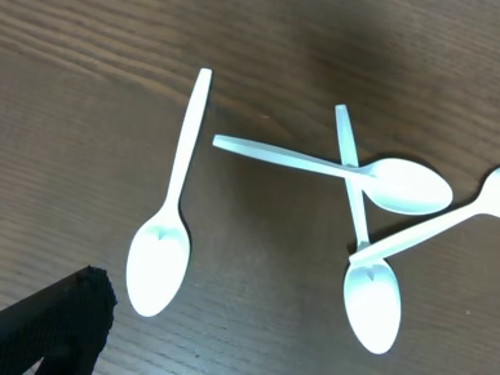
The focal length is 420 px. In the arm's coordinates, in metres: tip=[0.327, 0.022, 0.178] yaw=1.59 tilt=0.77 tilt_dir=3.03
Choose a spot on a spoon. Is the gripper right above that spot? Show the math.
Spoon: at (159, 251)
Spot straight below the gripper: (263, 280)
Gap right in the image ≈ -0.067 m
Gap up in the image ≈ 0.016 m
Image right, in the arm's axes = (cos(yaw), sin(yaw)) = (cos(1.59), sin(1.59)) = (-0.019, 1.000)
Image up, in the arm's axes = (-sin(yaw), cos(yaw)) = (-1.000, -0.019)
Move = gap right · image right + gap up · image up = -0.067 · (-0.019, 1.000) + 0.016 · (-1.000, -0.019) = (-0.015, -0.067) m
Goal = tip + move = (0.327, 0.022) + (-0.015, -0.067) = (0.312, -0.045) m
Distance to move = √((-0.015)² + (-0.067)²) = 0.069 m
Lined up (within 0.02 m)? 0.069 ≥ 0.02, so no
